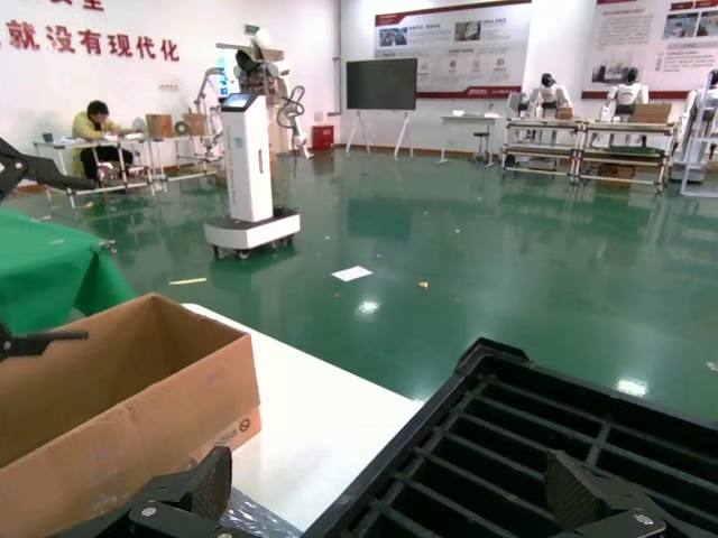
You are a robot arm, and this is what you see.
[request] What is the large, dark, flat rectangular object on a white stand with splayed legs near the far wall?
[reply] A display screen
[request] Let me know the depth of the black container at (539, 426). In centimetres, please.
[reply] 48 cm
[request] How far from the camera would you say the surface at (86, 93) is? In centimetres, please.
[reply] 557 cm
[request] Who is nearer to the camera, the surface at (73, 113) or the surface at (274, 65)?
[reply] the surface at (274, 65)
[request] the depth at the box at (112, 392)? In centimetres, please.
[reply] 70 cm
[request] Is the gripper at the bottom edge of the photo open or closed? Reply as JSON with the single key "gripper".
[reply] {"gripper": "open"}
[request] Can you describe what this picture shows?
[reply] A robot gripper's view of an open cardboard box and a black slotted container in the foreground, with a large green-floored room behind them holding several robots, work tables, a screen and a person seated at a table.
